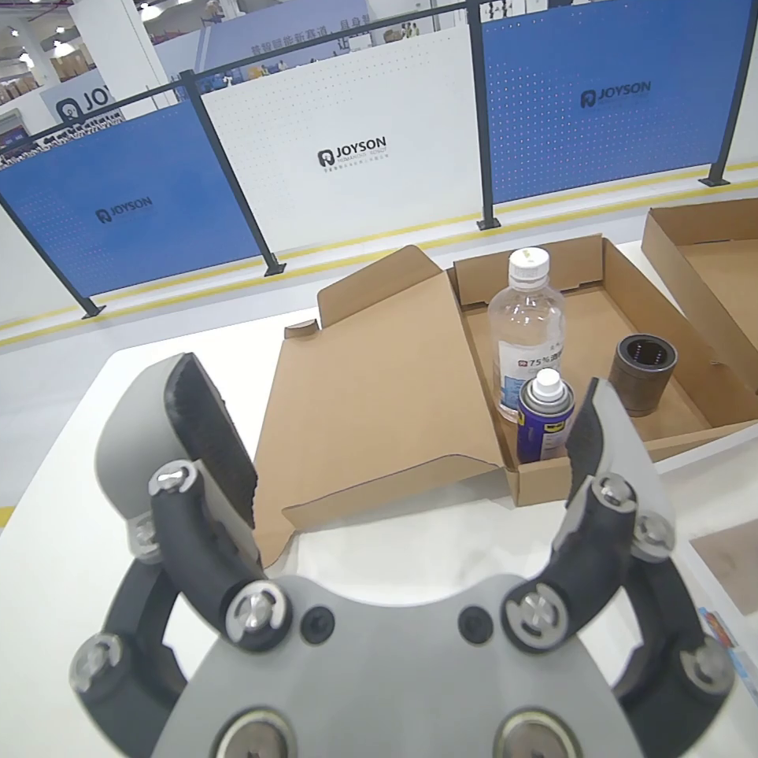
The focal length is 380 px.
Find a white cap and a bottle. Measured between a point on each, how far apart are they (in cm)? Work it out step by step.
White cap: at (531, 263), depth: about 28.4 cm
Bottle: at (527, 312), depth: about 30.7 cm
Offset in the image plane: about 3.5 cm
Depth offset = 30.7 - 28.4 = 2.3 cm
Straight-line distance = sqrt(offset in the image plane^2 + depth offset^2) = sqrt(3.5^2 + 2.3^2) = 4.2 cm
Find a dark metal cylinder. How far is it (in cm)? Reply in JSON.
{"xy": [643, 358], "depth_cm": 36.2}
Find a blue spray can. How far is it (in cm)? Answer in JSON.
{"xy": [545, 398], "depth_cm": 29.3}
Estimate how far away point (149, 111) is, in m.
1.98
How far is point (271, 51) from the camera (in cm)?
187.7
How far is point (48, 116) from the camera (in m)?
2.14
